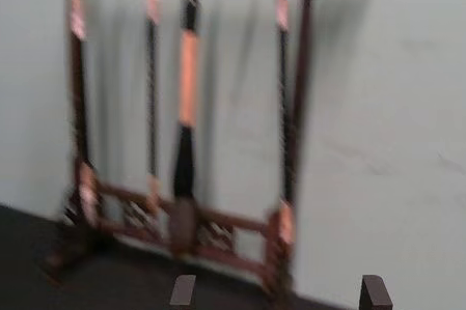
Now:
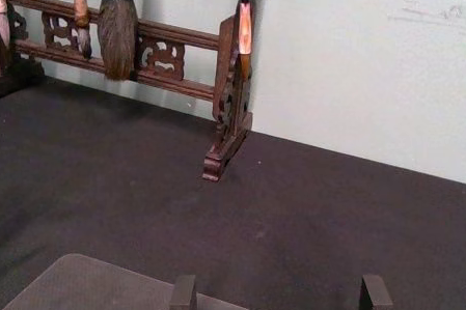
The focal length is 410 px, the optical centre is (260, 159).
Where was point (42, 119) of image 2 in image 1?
[113, 288]
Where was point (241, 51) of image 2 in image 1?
[283, 237]
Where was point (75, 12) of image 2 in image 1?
[146, 201]
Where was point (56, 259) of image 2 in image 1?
out of view
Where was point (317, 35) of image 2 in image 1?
[348, 215]
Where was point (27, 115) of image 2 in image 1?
[101, 284]
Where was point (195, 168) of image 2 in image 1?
out of view
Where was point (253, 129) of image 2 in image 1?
[296, 292]
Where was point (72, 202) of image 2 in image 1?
out of view
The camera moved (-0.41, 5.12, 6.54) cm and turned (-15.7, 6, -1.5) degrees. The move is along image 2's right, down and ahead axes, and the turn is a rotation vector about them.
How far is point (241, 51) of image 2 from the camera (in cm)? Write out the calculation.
Same point in image 1: (283, 237)
Lens distortion: small
Without the rotation = (283, 237) rotated by (15.7, -6, 1.5) degrees = (239, 124)
Parallax in y = 124 - 51 = 73 px
Pixels from centre = 124 - 159 = -35 px
Depth = (focal length · move down - pixels from centre · move ahead) / parallax = (410 · 5.12 - (-35) · 6.54) / 73 = (2099.2 - (-228.9)) / 73 = 2328.1 / 73 = 31.9 cm
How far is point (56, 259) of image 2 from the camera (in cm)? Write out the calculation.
Same point in image 1: out of view, so can't triangulate
Estimated depth ≈ 25.0 cm
